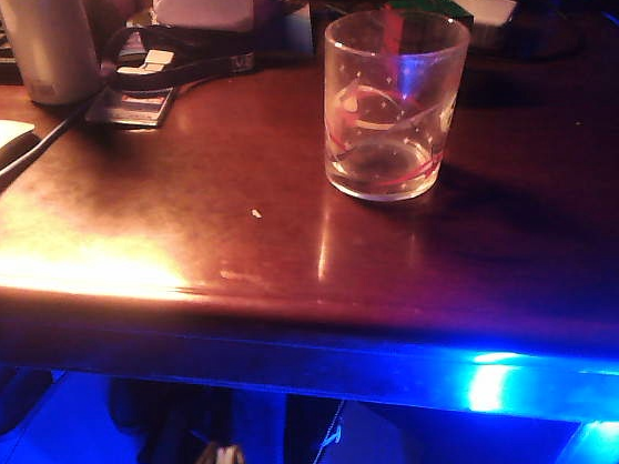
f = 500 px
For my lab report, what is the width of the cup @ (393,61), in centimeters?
7.3 cm
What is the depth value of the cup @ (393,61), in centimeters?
25.8 cm
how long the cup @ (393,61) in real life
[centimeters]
11.5 cm
